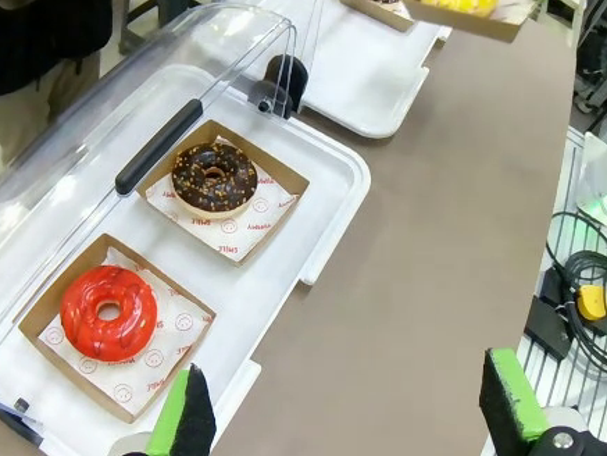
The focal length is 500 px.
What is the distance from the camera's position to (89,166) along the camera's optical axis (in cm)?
35.1

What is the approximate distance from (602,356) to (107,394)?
70.5cm

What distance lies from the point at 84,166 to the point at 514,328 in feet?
1.609

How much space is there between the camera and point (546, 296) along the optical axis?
0.742 meters

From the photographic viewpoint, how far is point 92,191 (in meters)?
0.335

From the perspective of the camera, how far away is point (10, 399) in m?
0.391

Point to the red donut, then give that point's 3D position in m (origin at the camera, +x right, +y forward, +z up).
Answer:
(109, 313), at (-0.182, 0.445, -0.081)

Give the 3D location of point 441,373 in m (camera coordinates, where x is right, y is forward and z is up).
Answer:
(0.147, 0.510, -0.155)

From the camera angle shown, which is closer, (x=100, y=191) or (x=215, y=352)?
(x=100, y=191)

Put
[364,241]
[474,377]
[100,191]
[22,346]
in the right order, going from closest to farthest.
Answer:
[100,191] < [22,346] < [474,377] < [364,241]

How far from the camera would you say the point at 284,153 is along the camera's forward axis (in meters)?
0.594

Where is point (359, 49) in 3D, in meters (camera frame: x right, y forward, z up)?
(0.084, 0.720, 0.267)

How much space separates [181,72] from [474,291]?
15.82 inches

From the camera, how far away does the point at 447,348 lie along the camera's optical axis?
526 mm

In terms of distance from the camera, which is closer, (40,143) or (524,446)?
(524,446)

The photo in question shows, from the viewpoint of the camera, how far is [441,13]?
0.510 meters

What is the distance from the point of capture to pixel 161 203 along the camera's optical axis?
1.719 ft

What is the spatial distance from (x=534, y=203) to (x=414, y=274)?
23.4cm
